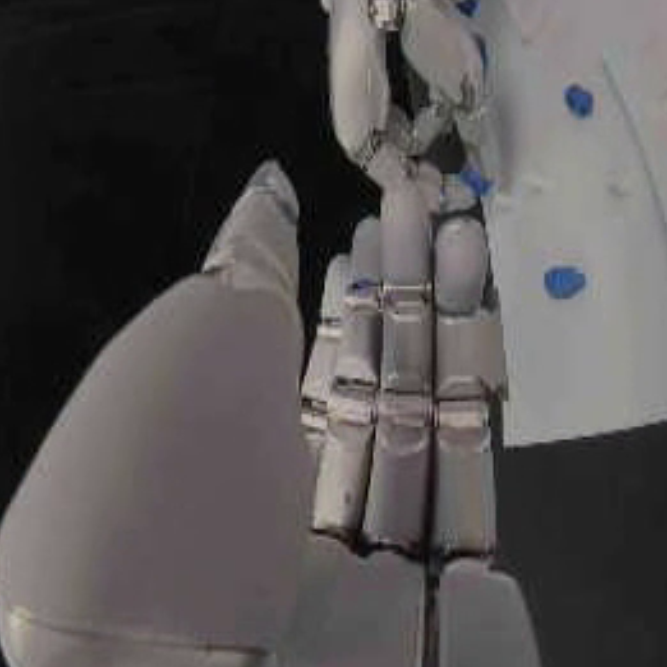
Relative to the camera, the spot at pixel 535,445 sits at a depth of 235 mm.
The z-distance from the camera to the spot at pixel 548,233 is 224 mm.
Of the two, the spot at pixel 512,208 and the spot at pixel 422,95, the farther is the spot at pixel 422,95.
Relative to the camera, the spot at pixel 540,126 sits at a depth of 224 mm.
The depth of the spot at pixel 504,49 is 254 mm.
Straight-line distance, the spot at pixel 512,208 to the spot at pixel 540,126: 58 mm.
The straight-line distance between the spot at pixel 504,49 and the spot at pixel 548,233 is 141 mm.
